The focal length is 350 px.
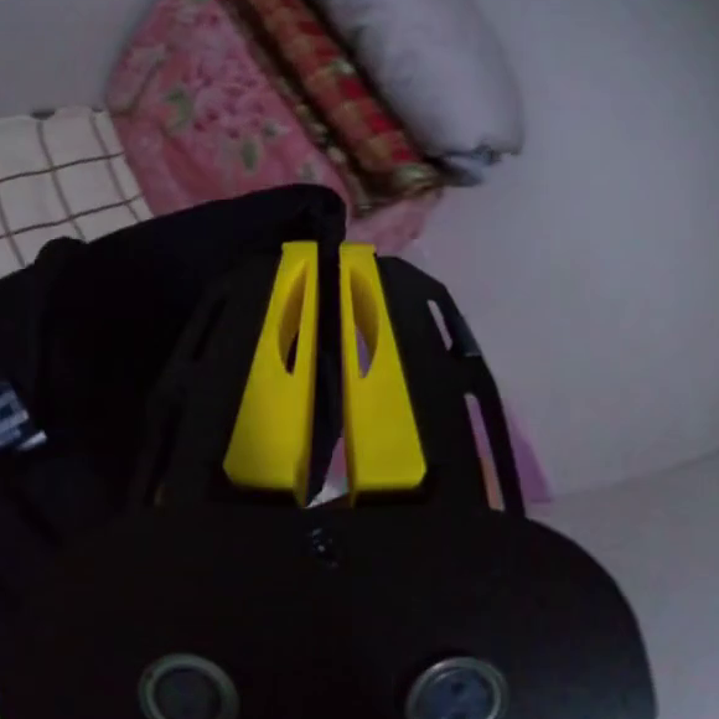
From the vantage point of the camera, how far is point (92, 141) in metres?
0.723

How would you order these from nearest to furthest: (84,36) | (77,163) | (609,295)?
(84,36)
(77,163)
(609,295)

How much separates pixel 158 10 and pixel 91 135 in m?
0.455

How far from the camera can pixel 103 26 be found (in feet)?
1.444

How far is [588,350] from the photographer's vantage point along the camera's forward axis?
3.657 feet

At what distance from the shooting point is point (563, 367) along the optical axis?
3.913 feet

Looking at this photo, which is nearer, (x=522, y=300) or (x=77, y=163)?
(x=77, y=163)

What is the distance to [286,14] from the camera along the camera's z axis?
1.541 feet

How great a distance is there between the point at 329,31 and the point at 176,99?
0.410 m

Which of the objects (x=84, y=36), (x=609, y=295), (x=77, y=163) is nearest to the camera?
(x=84, y=36)

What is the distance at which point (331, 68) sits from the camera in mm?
511

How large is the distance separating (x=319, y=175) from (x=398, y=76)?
9.98 inches

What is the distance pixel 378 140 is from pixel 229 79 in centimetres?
37.6

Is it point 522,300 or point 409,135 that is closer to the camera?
point 409,135

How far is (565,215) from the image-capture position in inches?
36.95

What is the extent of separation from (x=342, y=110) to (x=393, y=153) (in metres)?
0.128

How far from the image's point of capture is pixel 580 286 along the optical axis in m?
1.029

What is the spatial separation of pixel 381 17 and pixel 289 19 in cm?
20.0

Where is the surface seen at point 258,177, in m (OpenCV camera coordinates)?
(-0.219, -0.388, 0.662)

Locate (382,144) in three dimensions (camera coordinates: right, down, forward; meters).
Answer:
(0.048, -0.388, 0.555)

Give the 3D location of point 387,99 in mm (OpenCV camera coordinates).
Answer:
(62, -489, 542)

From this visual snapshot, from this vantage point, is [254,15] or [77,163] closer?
[254,15]

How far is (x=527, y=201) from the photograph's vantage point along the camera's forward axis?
979mm
